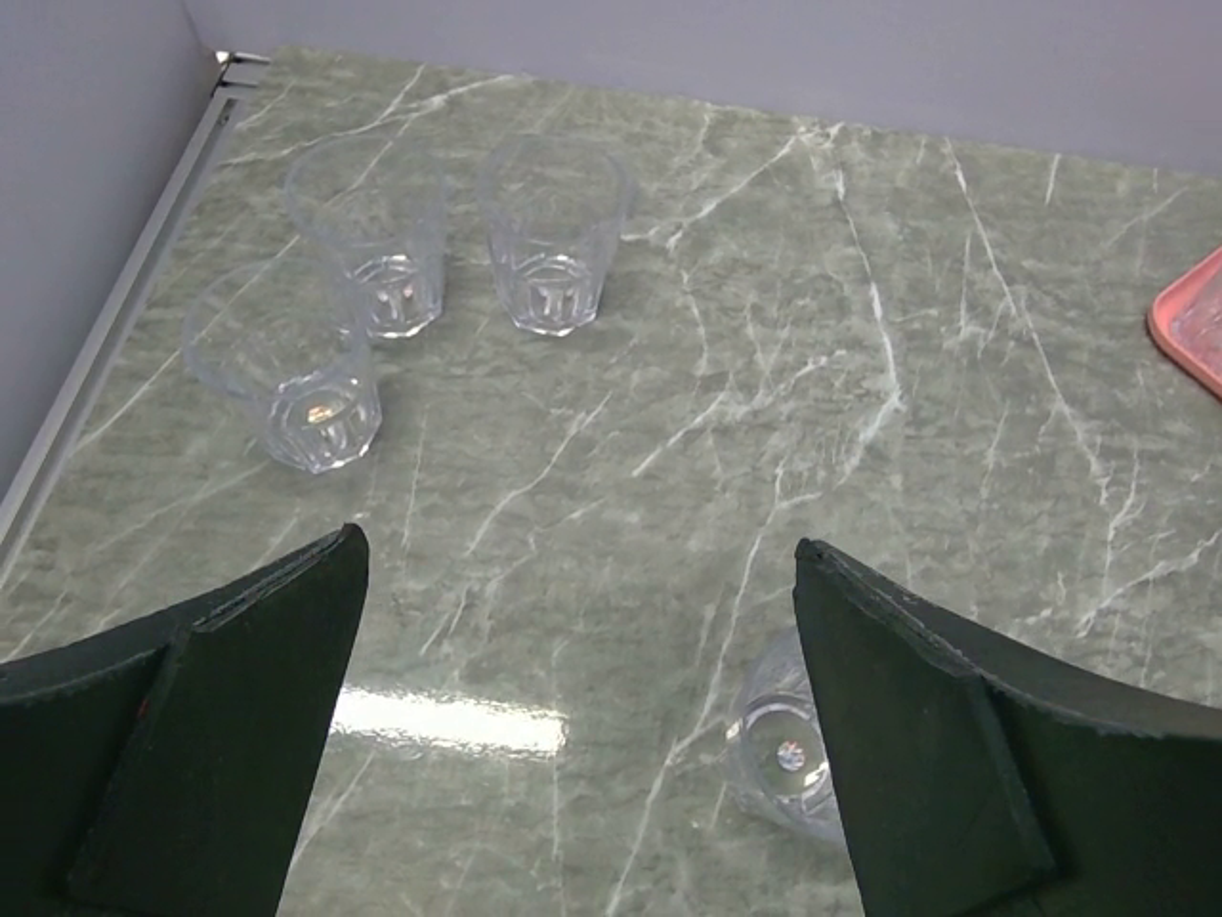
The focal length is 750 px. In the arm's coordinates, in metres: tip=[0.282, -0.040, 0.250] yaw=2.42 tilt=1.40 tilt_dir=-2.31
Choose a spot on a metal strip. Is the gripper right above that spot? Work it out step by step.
Metal strip: at (48, 453)
Spot straight below the gripper: (544, 746)
Error right in the picture: about -0.289 m
Error up in the picture: about 0.150 m
Picture right, in the arm's axes = (cos(yaw), sin(yaw)) = (cos(2.42), sin(2.42)) = (-0.751, 0.661)
Picture up, in the arm's axes = (-sin(yaw), cos(yaw)) = (-0.661, -0.751)
Move = error right * picture right + error up * picture up = -0.289 * (-0.751, 0.661) + 0.150 * (-0.661, -0.751) = (0.118, -0.304) m
Target = tip + move = (0.282, -0.040) + (0.118, -0.304) = (0.400, -0.344) m
Length of the move = sqrt(0.118^2 + (-0.304)^2) = 0.326 m
Lined up (within 0.02 m)? 0.326 >= 0.02, so no
